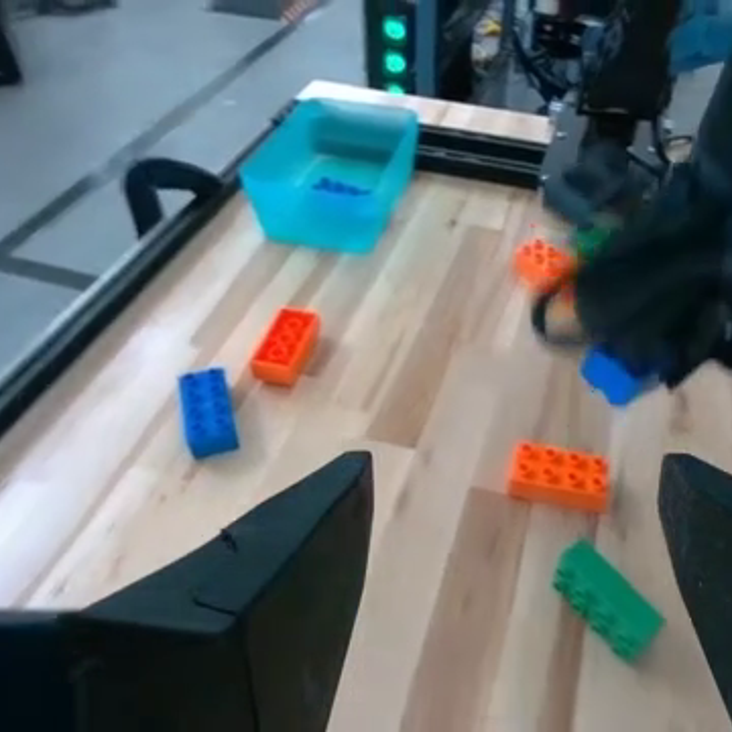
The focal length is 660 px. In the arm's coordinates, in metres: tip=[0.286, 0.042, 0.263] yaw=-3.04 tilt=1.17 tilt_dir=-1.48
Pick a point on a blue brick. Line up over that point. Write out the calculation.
Blue brick: pixel (204, 385)
Spot straight below the gripper: below the picture
Offset right in the picture ≈ -0.186 m
Offset up in the picture ≈ 0.261 m
Picture right, in the arm's axes = (cos(yaw), sin(yaw)) = (cos(-3.04), sin(-3.04)) = (-0.995, -0.101)
Picture up, in the arm's axes = (-sin(yaw), cos(yaw)) = (0.101, -0.995)
Move = offset right × picture right + offset up × picture up = -0.186 × (-0.995, -0.101) + 0.261 × (0.101, -0.995) = (0.211, -0.241) m
Goal = tip + move = (0.286, 0.042) + (0.211, -0.241) = (0.497, -0.199) m
Distance to move = √(0.211² + (-0.241)²) = 0.320 m
Lined up to begin with (within 0.02 m)? 0.320 ≥ 0.02, so no
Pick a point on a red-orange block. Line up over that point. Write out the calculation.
Red-orange block: pixel (281, 358)
Spot straight below the gripper: below the picture
Offset right in the picture ≈ -0.138 m
Offset up in the picture ≈ 0.291 m
Picture right, in the arm's axes = (cos(yaw), sin(yaw)) = (cos(-3.04), sin(-3.04)) = (-0.995, -0.101)
Picture up, in the arm's axes = (-sin(yaw), cos(yaw)) = (0.101, -0.995)
Move = offset right × picture right + offset up × picture up = -0.138 × (-0.995, -0.101) + 0.291 × (0.101, -0.995) = (0.167, -0.276) m
Goal = tip + move = (0.286, 0.042) + (0.167, -0.276) = (0.453, -0.234) m
Distance to move = √(0.167² + (-0.276)²) = 0.323 m
Lined up to begin with (within 0.02 m)? 0.323 ≥ 0.02, so no
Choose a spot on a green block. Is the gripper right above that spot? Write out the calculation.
Green block: pixel (615, 608)
Spot straight below the gripper: below the picture
Offset right in the picture ≈ 0.079 m
Offset up in the picture ≈ 0.105 m
Picture right, in the arm's axes = (cos(yaw), sin(yaw)) = (cos(-3.04), sin(-3.04)) = (-0.995, -0.101)
Picture up, in the arm's axes = (-sin(yaw), cos(yaw)) = (0.101, -0.995)
Move = offset right × picture right + offset up × picture up = 0.079 × (-0.995, -0.101) + 0.105 × (0.101, -0.995) = (-0.068, -0.112) m
Goal = tip + move = (0.286, 0.042) + (-0.068, -0.112) = (0.218, -0.070) m
Distance to move = √((-0.068)² + (-0.112)²) = 0.131 m
Lined up (within 0.02 m)? 0.131 ≥ 0.02, so no
